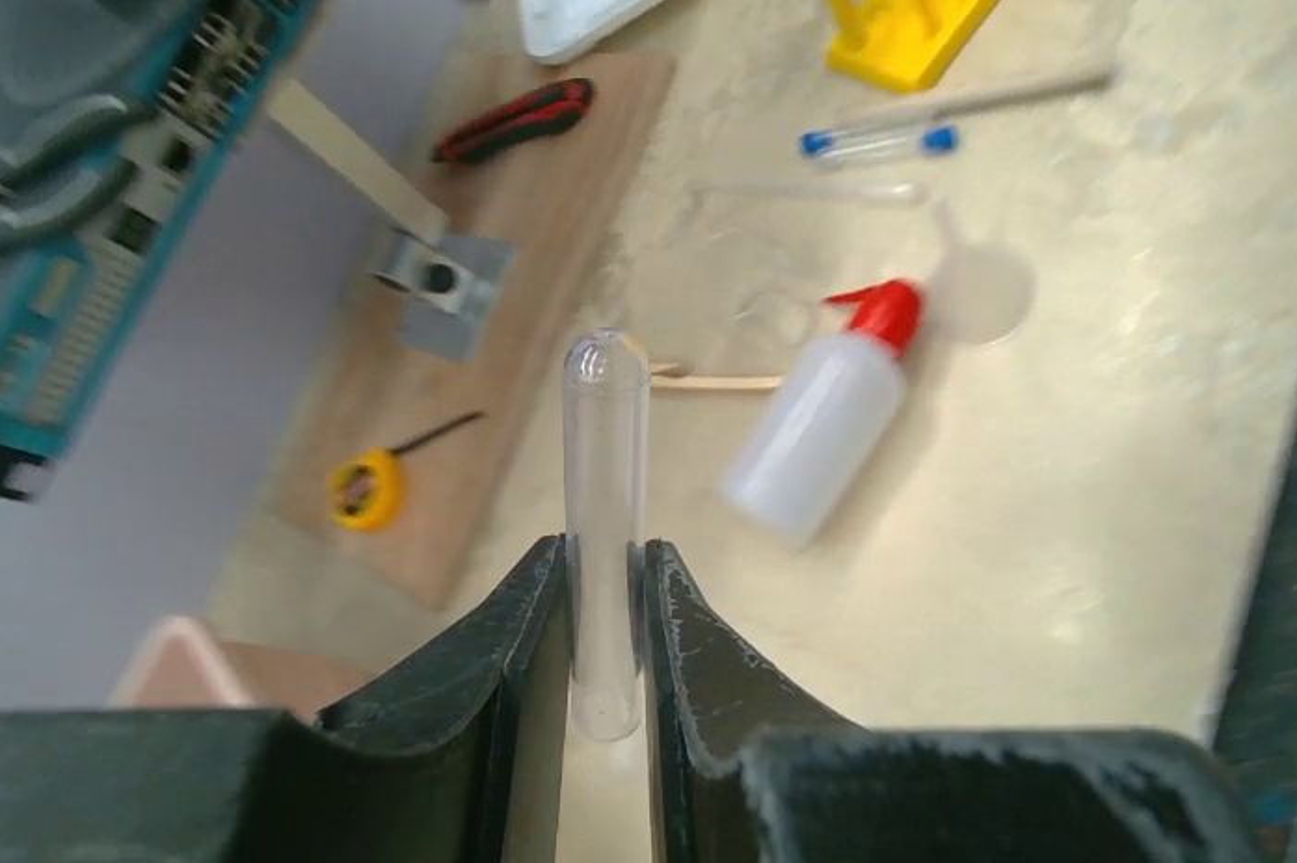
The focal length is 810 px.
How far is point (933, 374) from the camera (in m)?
0.44
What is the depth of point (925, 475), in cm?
42.4
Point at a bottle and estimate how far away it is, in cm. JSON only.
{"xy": [838, 398], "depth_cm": 40.9}
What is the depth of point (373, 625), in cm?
59.3
